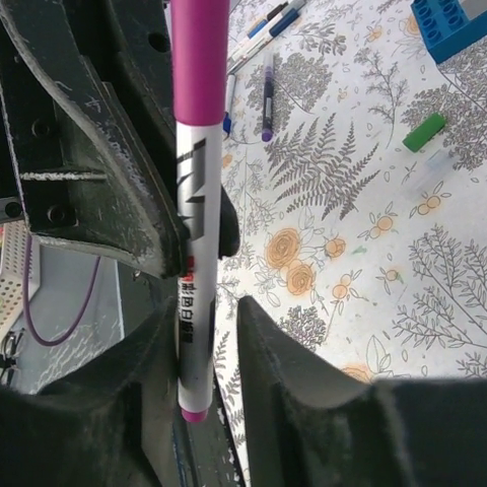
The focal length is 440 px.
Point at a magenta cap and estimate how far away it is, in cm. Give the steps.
Pixel: (205, 51)
Edge pixels: (172, 63), (226, 63)
Span in the image = 226 - 172 = 54 px
True span: about 1.0 cm
Depth = focal length * true span / span in the image = 440 * 1.0 / 54 = 8.1 cm
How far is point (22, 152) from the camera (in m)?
0.15
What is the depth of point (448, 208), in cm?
29.4
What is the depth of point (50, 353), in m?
0.70
